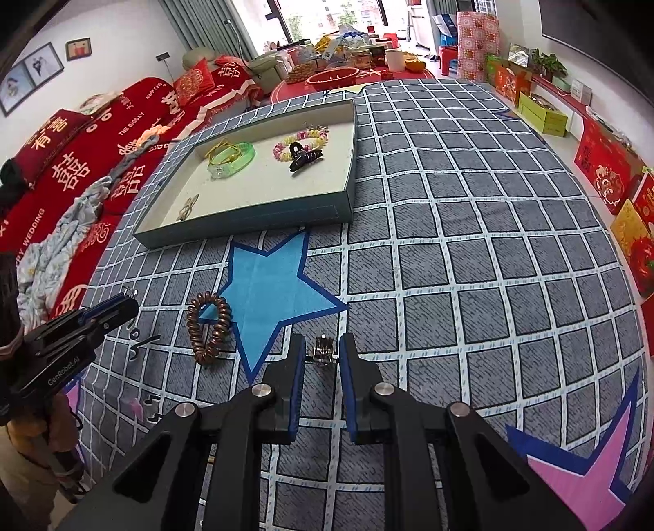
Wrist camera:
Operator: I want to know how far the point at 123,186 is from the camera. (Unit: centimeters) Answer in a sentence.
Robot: The point at 123,186 appears at a camera distance of 84.2 centimeters.
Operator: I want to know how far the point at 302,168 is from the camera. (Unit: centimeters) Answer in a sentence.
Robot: The point at 302,168 appears at a camera distance of 26.7 centimeters.
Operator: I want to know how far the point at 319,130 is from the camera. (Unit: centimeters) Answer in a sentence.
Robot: The point at 319,130 appears at a camera distance of 29.8 centimeters.
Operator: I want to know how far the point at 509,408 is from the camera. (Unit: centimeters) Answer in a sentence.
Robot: The point at 509,408 appears at a camera distance of 10.5 centimeters.
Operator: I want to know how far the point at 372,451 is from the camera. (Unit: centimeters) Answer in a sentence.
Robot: The point at 372,451 appears at a camera distance of 11.9 centimeters.
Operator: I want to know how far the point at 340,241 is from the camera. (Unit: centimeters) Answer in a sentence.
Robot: The point at 340,241 appears at a camera distance of 20.0 centimeters.
